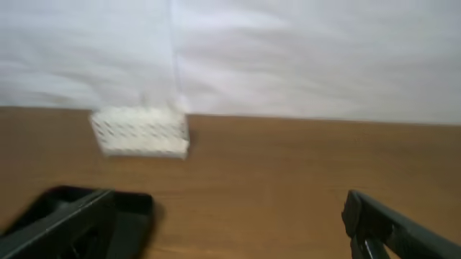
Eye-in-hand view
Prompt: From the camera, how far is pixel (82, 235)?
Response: It's roughly 81mm from the lens.

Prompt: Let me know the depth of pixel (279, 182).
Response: 438mm.

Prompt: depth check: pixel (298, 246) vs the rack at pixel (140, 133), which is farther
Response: That would be the rack at pixel (140, 133).

